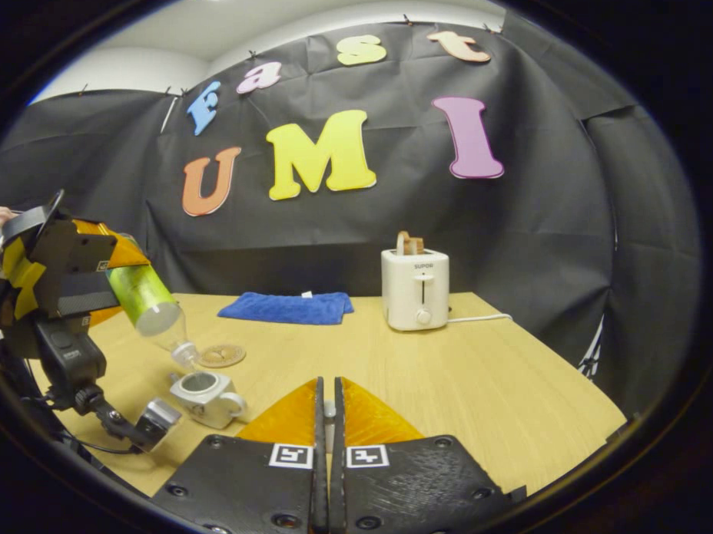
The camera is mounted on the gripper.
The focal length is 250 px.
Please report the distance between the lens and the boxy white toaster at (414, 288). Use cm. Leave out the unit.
44.7
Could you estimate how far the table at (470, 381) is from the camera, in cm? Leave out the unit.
27.1
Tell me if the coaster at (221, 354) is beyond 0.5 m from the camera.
No.
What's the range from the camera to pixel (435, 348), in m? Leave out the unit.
0.386
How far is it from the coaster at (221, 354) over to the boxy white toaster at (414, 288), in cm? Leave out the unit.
37.9
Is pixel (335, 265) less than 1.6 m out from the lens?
Yes.
